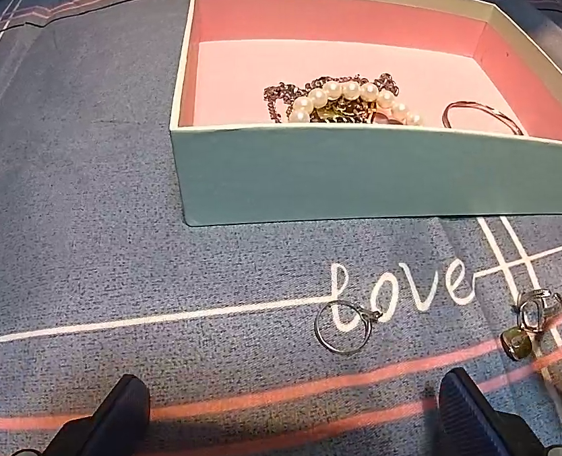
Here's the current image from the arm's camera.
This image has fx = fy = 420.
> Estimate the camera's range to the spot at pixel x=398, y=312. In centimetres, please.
roughly 13.8 centimetres
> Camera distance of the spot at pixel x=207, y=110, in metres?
roughly 0.200 metres
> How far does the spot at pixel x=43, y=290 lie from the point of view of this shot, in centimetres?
roughly 13.5 centimetres
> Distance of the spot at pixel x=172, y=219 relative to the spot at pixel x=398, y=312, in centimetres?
roughly 9.1 centimetres
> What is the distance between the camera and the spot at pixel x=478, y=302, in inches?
roughly 5.7 inches
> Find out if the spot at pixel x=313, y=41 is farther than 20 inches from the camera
no
